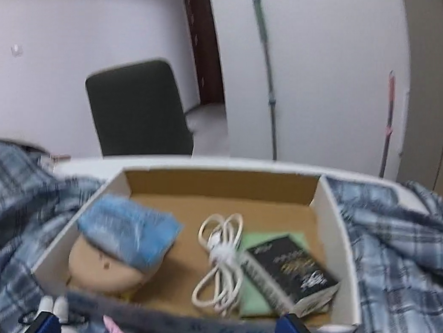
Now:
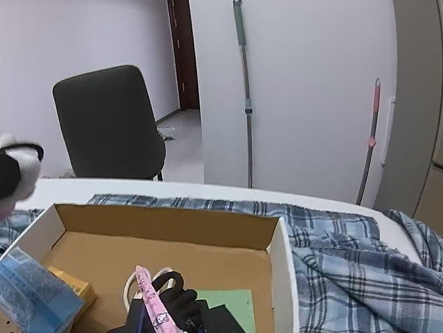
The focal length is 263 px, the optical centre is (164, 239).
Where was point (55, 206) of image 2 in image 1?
[124, 172]
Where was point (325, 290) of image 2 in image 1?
[360, 234]
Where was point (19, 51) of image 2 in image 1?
[42, 48]
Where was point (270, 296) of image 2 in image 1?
[318, 237]
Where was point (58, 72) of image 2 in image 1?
[81, 68]
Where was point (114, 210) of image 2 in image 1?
[179, 173]
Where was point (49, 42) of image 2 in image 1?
[71, 39]
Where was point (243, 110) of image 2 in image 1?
[266, 103]
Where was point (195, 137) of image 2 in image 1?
[217, 130]
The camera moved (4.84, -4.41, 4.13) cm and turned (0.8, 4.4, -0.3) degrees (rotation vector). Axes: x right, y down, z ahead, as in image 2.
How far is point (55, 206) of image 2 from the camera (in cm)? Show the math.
In image 1: (124, 172)
Lens distortion: too large to triangulate
Depth by eye ~ 27.4 cm
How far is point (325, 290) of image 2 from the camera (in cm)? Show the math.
In image 1: (360, 234)
Lens distortion: too large to triangulate
Depth by eye ~ 19.1 cm
